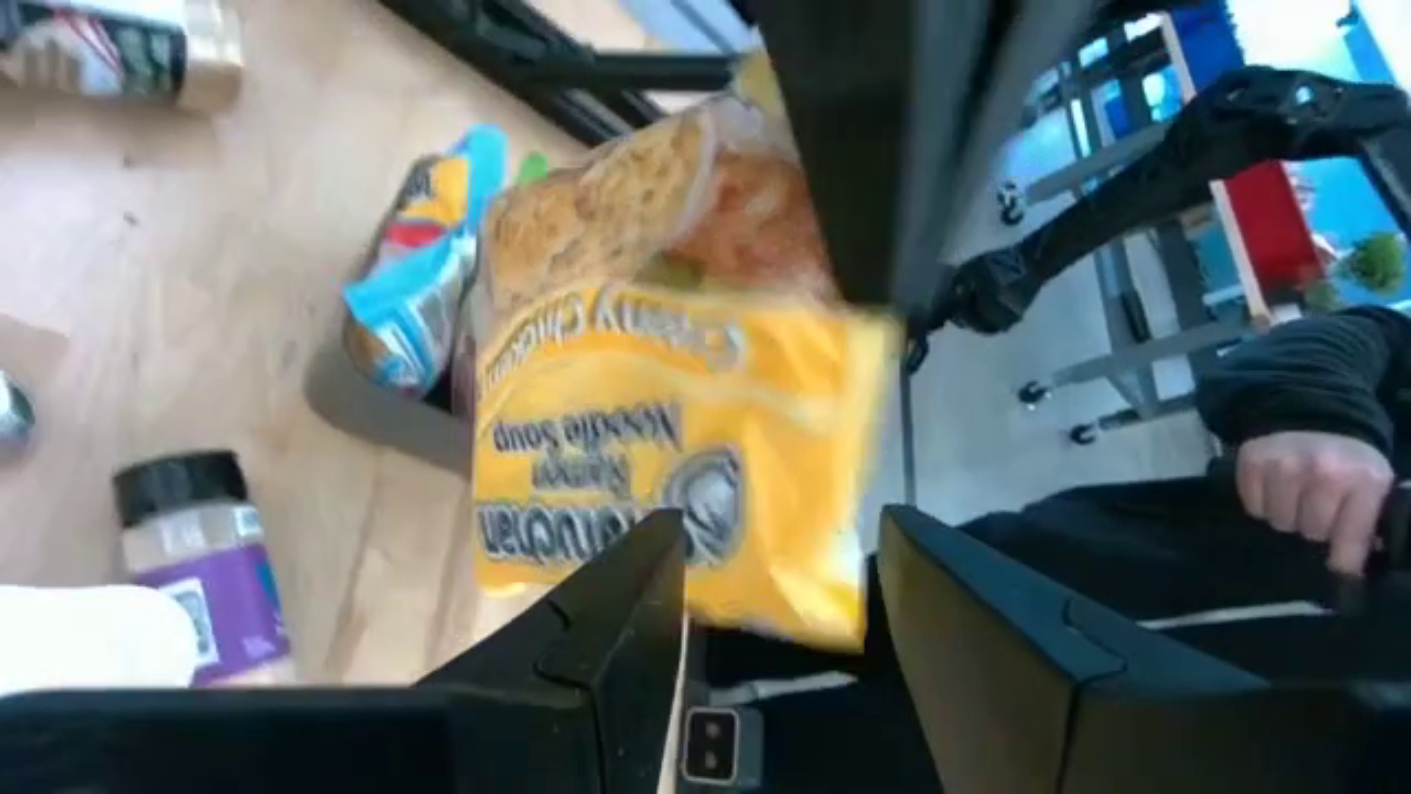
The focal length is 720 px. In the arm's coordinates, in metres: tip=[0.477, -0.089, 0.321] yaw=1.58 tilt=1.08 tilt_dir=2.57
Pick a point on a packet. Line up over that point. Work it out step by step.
Packet: pixel (660, 477)
Where the gripper would land: (748, 537)
Gap right in the picture ≈ -0.003 m
Gap up in the picture ≈ 0.014 m
Picture right, in the arm's axes = (cos(yaw), sin(yaw)) = (cos(1.58), sin(1.58)) = (-0.009, 1.000)
Picture up, in the arm's axes = (-sin(yaw), cos(yaw)) = (-1.000, -0.009)
Move = gap right * picture right + gap up * picture up = -0.003 * (-0.009, 1.000) + 0.014 * (-1.000, -0.009) = (-0.014, -0.003) m
New position = tip + move = (0.477, -0.089) + (-0.014, -0.003) = (0.463, -0.092) m
Length of the move = sqrt((-0.014)^2 + (-0.003)^2) = 0.014 m
Already lined up (within 0.02 m)? 0.014 < 0.02, so yes
